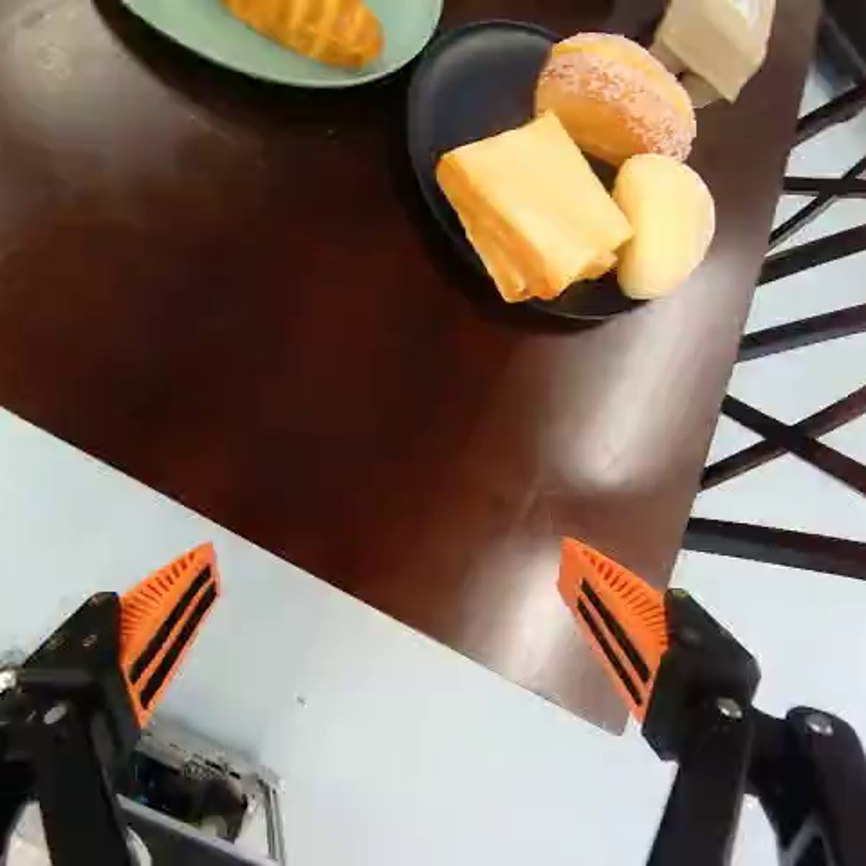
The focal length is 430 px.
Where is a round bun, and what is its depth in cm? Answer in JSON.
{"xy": [621, 107], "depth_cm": 31.7}
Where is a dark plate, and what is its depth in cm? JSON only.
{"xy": [473, 82], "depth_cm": 33.0}
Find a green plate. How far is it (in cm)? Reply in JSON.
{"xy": [201, 26], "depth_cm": 26.3}
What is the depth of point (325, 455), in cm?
26.0
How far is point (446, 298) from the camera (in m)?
0.303
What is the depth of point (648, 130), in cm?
32.5
